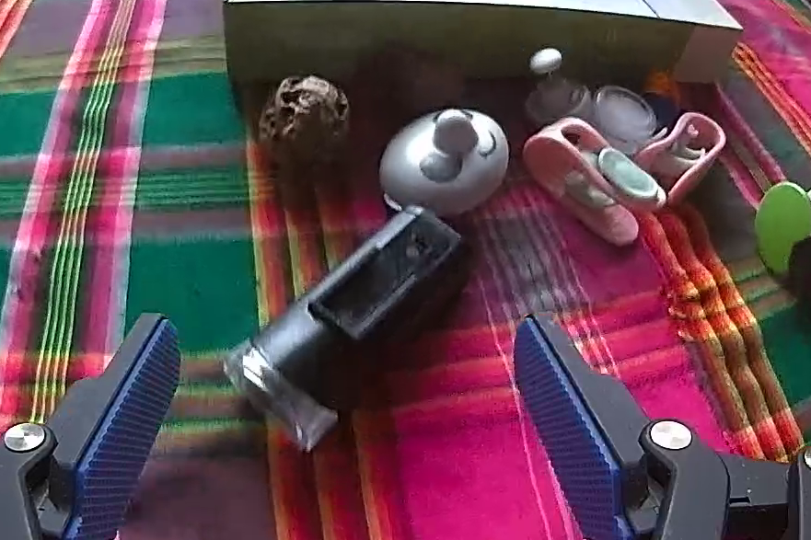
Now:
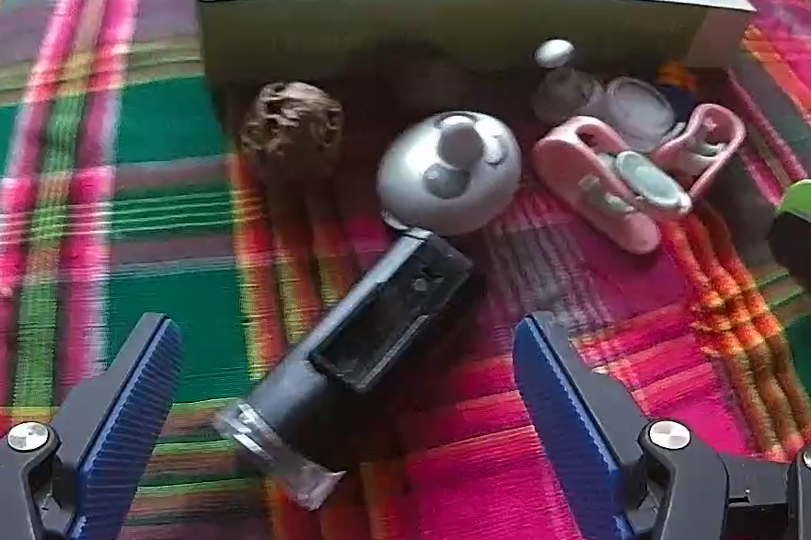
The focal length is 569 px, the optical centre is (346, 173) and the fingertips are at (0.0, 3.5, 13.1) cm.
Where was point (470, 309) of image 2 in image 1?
[457, 277]
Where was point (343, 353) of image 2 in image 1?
[341, 306]
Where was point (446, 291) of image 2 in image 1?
[435, 257]
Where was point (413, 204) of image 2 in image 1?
[410, 187]
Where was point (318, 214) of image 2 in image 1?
[325, 195]
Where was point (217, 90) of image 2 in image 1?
[237, 85]
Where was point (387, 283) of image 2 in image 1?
[382, 249]
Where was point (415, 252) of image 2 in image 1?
[409, 224]
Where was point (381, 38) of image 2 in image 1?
[390, 42]
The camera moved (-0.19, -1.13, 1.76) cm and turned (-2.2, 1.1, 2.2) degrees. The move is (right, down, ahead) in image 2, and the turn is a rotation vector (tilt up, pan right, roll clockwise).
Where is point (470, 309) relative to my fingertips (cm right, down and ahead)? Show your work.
Same point in image 1: (457, 277)
Lens distortion: small
With the camera's turn undone = (457, 277) rotated by (2.2, -1.1, -2.2) degrees = (449, 250)
Disparity in y = 250 − 309 = -59 px
Pixels from centre = 250 − 173 = 77 px
Depth = (focal length × move down − pixels from centre × move ahead) / disparity = (569 × (-1.13) − 77 × 1.76) / (-59) = (-642.97 − 135.52) / (-59) = -778.49 / (-59) = 13.2 cm
Right of the camera ≈ 3.0 cm
Down from the camera ≈ 3.3 cm
From the fingertips = (right, down, depth) − fingertips = (3.0, 3.3, 13.2) − (0.0, 3.5, 13.1) = (3.0, -0.2, 0.1) cm
Between the fingers? maybe
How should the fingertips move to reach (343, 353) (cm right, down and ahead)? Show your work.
Same point in image 1: (341, 306)
Lens distortion: small
With the camera's turn undone = (341, 306) rotated by (2.2, -1.1, -2.2) degrees = (335, 283)
Disparity in y = 283 − 353 = -70 px
Pixels from centre = 283 − 173 = 110 px
Depth = (focal length × move down − pixels from centre × move ahead) / disparity = (569 × (-1.13) − 110 × 1.76) / (-70) = (-642.97 − 193.6) / (-70) = -836.57 / (-70) = 12.0 cm
Right of the camera = (x − centre x) × depth / focal length = (343 − 346) × 12.0 / 569 = -0.1 cm
Down from the camera = (y − centre y) × depth / focal length = (353 − 173) × 12.0 / 569 = 3.8 cm
From the fingertips = (right, down, depth) − fingertips = (-0.1, 3.8, 12.0) − (0.0, 3.5, 13.1) = (-0.1, 0.3, -1.1) cm
Between the fingers? yes
